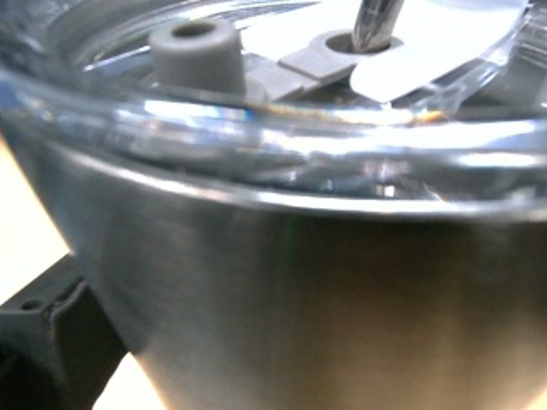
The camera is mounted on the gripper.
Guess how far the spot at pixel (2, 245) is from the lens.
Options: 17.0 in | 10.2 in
10.2 in
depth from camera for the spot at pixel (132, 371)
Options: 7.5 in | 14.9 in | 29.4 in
7.5 in
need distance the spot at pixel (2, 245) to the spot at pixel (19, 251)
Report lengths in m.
0.016 m
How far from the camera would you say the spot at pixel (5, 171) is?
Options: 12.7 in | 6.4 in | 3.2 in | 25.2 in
12.7 in
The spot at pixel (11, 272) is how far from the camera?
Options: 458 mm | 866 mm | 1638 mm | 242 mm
242 mm
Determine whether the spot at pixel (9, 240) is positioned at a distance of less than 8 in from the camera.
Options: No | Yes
No
